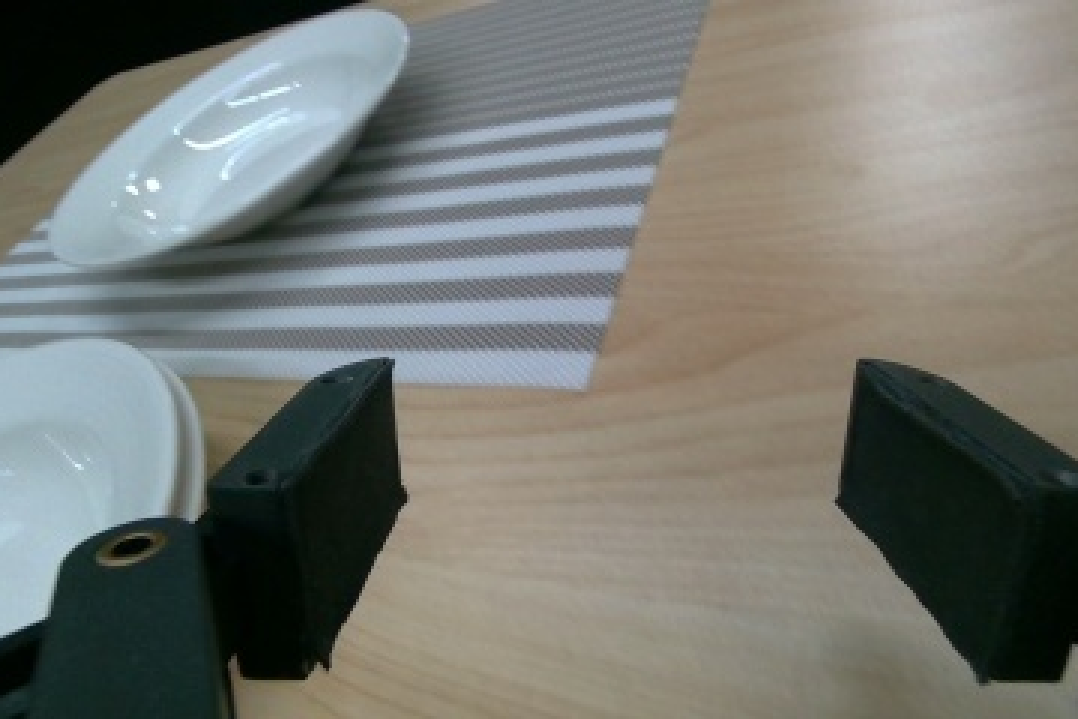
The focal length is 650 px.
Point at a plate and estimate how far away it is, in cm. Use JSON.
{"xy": [241, 142], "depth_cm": 38.8}
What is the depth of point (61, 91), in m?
1.08
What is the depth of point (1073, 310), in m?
0.16
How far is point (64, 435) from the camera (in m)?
0.21
